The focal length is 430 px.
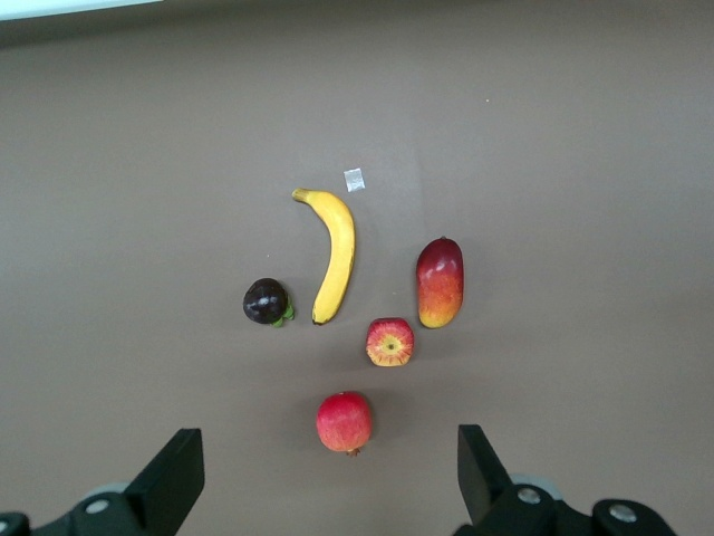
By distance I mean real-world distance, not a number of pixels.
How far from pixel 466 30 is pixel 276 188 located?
343 millimetres

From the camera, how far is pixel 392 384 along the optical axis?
2.057 ft

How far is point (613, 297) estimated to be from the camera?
611 millimetres

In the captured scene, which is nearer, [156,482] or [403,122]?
[156,482]

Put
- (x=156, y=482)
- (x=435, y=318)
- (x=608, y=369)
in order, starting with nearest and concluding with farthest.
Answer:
(x=156, y=482), (x=435, y=318), (x=608, y=369)

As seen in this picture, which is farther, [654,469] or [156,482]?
[654,469]

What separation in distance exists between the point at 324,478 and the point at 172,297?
0.347m

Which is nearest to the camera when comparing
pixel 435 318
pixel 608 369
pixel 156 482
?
pixel 156 482

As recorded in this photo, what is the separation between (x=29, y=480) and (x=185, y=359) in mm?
307

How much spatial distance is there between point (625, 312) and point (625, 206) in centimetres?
15.0

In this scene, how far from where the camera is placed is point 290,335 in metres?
0.627

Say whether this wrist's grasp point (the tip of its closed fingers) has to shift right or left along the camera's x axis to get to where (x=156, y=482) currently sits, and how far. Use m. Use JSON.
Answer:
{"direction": "left", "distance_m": 0.044}

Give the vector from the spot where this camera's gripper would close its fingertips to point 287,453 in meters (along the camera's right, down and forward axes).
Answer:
(-0.098, 0.205, 0.473)

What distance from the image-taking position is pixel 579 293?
61.1 cm

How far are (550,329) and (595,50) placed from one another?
1.286 ft

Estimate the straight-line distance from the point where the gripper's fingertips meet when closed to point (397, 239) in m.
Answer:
0.468

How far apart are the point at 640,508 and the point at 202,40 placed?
694 millimetres

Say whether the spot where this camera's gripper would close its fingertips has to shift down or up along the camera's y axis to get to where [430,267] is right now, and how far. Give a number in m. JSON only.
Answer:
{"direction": "up", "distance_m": 0.069}

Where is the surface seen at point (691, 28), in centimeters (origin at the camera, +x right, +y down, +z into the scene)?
(45.0, -33.2, 58.6)

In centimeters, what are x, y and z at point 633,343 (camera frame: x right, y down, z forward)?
(39.0, 10.1, 61.4)

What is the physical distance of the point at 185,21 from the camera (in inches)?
23.68

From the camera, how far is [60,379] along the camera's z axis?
63.8 centimetres

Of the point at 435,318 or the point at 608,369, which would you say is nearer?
the point at 435,318

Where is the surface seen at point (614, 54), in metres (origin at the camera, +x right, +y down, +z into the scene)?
(0.350, -0.301, 0.590)

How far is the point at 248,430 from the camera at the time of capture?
63.6 cm

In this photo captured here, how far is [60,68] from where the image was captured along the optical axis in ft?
2.000

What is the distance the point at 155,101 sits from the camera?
610 mm
